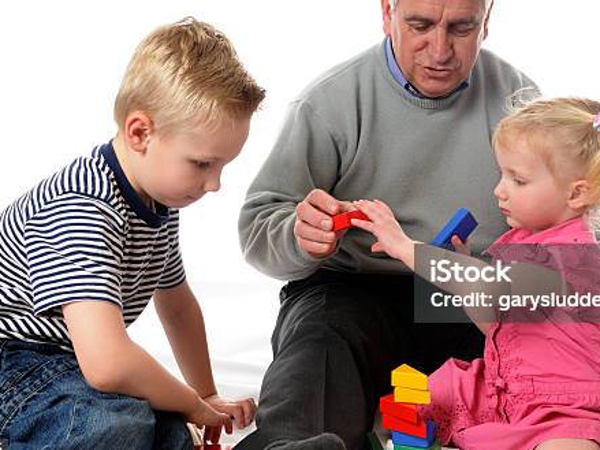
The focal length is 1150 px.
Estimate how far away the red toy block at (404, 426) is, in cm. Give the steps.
Edges: (381, 422), (426, 430)
True span ≈ 7.2 cm
Apparent span = √((426 - 381)² + (430 - 422)²) = 46 px
Depth = focal length × true span / apparent span = 1150 × 7.2 / 46 = 180.0 cm
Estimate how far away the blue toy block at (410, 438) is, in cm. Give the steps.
Edges: (392, 442), (437, 431)
True span ≈ 7.2 cm
Apparent span = √((437 - 392)² + (442 - 431)²) = 46 px
Depth = focal length × true span / apparent span = 1150 × 7.2 / 46 = 180.0 cm
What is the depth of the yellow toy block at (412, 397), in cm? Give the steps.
Edges: (393, 394), (431, 398)
True span ≈ 5.9 cm
Apparent span = √((431 - 393)² + (398 - 394)²) = 38 px
Depth = focal length × true span / apparent span = 1150 × 5.9 / 38 = 178.6 cm
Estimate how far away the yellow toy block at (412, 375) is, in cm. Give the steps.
Edges: (391, 374), (428, 379)
True span ≈ 5.8 cm
Apparent span = √((428 - 391)² + (379 - 374)²) = 37 px
Depth = focal length × true span / apparent span = 1150 × 5.8 / 37 = 180.3 cm
